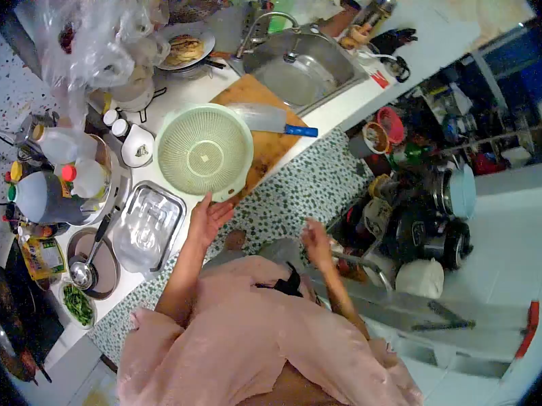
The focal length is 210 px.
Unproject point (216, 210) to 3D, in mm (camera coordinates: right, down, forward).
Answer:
(-139, 19, 522)

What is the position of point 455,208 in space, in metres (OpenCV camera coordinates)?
(0.883, 0.032, 0.707)

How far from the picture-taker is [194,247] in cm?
41.8

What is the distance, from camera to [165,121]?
46.7 cm

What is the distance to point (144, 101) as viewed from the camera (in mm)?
508

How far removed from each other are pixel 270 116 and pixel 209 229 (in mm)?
405

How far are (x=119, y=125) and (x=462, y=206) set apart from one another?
1.395 meters

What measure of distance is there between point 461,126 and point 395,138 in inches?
27.02

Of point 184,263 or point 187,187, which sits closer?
point 184,263

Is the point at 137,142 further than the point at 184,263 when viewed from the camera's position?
Yes

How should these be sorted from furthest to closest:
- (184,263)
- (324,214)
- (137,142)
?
(324,214)
(137,142)
(184,263)

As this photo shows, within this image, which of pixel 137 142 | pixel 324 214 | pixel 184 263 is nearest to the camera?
pixel 184 263

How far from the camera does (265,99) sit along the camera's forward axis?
655mm

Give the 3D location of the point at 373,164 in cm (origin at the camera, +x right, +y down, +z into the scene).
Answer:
(89.7, -33.0, 164.1)

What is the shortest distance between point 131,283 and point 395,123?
1.985 metres

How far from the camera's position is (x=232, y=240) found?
1.369 metres

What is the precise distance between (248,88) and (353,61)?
59.8 centimetres

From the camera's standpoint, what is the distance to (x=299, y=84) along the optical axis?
939mm

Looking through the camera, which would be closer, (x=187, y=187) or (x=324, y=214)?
(x=187, y=187)

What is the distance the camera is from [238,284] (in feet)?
1.270

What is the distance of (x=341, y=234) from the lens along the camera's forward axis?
1.475 metres

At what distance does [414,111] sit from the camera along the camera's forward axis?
4.475ft

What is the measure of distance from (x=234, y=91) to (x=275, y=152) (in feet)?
0.824
